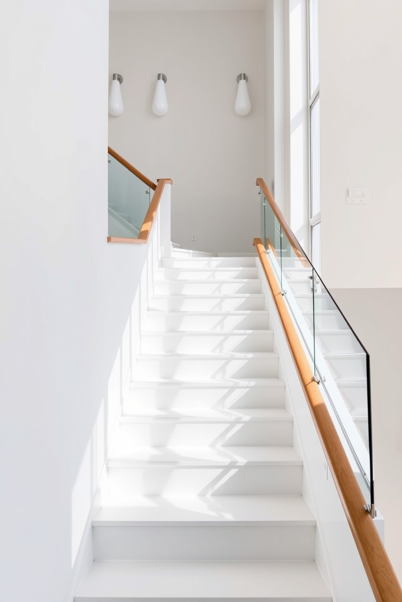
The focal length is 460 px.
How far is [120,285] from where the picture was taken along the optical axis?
3150 millimetres

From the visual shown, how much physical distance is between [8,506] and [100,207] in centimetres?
173

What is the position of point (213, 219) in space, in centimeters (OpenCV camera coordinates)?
(20, -130, 737)

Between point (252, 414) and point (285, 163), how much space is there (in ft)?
13.6

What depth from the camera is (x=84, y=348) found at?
7.61 feet

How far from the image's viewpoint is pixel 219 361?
11.6 feet

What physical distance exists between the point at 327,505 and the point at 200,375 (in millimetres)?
1494

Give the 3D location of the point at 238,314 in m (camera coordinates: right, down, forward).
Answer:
(0.32, 0.12, 4.01)

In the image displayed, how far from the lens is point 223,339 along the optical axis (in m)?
3.80

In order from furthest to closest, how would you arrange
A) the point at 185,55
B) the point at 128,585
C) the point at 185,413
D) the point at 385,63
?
the point at 185,55 > the point at 385,63 > the point at 185,413 > the point at 128,585

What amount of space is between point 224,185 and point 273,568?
5968 mm

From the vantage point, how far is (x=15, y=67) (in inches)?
62.1

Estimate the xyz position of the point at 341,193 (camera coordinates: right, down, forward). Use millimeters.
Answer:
(1395, -1065, 4582)

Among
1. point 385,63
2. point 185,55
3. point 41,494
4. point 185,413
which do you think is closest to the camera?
point 41,494

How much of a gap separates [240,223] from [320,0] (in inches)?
130

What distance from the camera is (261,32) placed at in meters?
7.27

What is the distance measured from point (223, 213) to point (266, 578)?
19.1ft

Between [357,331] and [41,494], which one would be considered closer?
[41,494]

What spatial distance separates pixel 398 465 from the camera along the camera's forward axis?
4766mm

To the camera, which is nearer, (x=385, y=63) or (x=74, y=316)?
(x=74, y=316)

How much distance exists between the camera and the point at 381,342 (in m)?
4.71

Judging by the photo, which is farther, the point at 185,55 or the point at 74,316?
the point at 185,55

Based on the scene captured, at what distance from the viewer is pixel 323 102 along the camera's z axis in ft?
15.1
